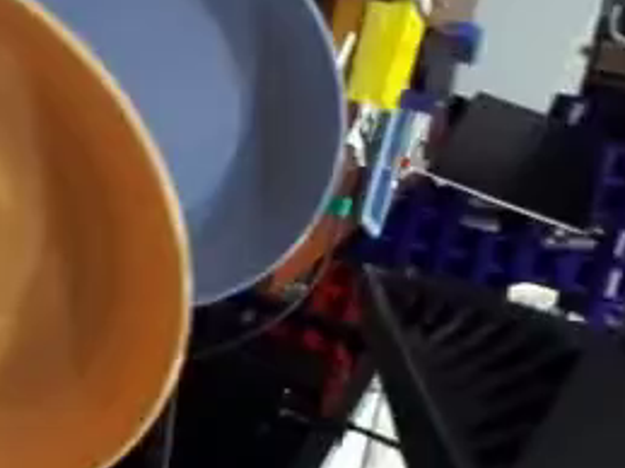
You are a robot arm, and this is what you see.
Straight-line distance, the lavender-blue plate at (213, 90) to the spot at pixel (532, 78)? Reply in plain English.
The distance is about 3605 mm.
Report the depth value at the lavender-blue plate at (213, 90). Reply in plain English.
The lavender-blue plate at (213, 90) sits about 361 mm away.
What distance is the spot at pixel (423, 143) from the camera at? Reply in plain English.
It's roughly 2497 mm from the lens.
